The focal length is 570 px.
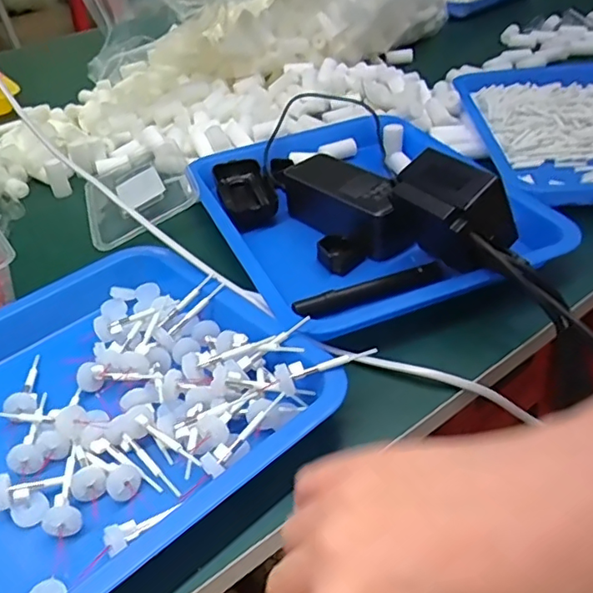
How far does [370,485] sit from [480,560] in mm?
41

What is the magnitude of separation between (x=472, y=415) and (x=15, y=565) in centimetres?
30.1

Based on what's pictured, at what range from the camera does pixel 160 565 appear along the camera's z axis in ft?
1.064

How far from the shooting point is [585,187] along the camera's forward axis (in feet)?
1.842

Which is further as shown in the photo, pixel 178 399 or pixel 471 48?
pixel 471 48

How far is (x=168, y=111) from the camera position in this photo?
0.755 metres

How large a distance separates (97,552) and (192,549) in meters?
0.060

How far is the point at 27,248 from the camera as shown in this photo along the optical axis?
0.584m

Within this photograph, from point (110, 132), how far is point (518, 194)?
0.487 metres

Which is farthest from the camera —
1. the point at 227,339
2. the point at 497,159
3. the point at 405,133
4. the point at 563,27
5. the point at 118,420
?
the point at 563,27

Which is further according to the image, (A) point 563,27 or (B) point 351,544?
(A) point 563,27

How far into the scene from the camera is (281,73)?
81.4 centimetres

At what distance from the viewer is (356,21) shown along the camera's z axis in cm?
79.7

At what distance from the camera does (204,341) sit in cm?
42.5

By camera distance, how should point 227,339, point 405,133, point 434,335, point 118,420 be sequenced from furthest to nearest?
point 405,133 > point 434,335 > point 227,339 > point 118,420

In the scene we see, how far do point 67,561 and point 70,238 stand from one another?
0.379 m

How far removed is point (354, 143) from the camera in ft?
2.184

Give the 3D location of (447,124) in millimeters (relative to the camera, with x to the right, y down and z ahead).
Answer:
(176, -200, 687)

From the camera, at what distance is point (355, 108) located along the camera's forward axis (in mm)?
716

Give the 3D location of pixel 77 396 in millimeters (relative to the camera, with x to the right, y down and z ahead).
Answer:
(-154, 70, 391)

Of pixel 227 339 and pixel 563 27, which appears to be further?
pixel 563 27

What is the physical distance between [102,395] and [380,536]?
25.8cm

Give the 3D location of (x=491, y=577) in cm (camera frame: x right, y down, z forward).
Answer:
(5.4, 7.8, 15.7)
